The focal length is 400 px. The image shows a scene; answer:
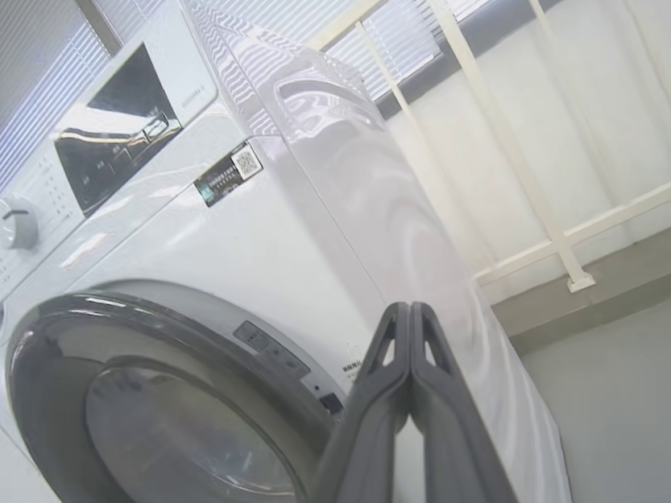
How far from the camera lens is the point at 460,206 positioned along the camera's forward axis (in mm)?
1228

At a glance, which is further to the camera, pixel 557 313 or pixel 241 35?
pixel 557 313

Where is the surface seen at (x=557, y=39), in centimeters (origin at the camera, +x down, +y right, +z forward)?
(-56.5, 58.3, 100.5)

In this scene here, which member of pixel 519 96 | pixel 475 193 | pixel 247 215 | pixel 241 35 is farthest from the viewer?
pixel 475 193

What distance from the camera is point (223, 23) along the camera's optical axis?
0.39 m

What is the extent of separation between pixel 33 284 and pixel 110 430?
19.9cm

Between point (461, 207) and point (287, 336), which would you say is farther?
point (461, 207)

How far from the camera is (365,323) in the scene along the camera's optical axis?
0.34 meters

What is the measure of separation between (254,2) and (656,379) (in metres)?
1.37

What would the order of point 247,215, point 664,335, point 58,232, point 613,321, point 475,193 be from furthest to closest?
point 475,193, point 613,321, point 664,335, point 58,232, point 247,215

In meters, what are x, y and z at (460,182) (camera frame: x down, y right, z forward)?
(-0.217, 0.386, 1.212)

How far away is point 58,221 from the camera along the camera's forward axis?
46.4 cm

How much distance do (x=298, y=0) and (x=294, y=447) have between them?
1165 mm

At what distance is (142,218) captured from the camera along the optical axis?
404mm

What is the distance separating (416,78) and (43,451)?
113.0cm

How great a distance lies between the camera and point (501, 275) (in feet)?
3.98

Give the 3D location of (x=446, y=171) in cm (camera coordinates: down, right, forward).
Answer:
(-24.9, 34.1, 120.8)

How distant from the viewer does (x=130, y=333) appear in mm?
382

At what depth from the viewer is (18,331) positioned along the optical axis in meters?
0.46

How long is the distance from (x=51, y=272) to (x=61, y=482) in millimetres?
283

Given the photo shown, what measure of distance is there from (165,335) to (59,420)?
27.5 centimetres

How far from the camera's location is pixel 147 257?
41.2 centimetres

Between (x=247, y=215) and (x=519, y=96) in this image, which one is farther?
(x=519, y=96)
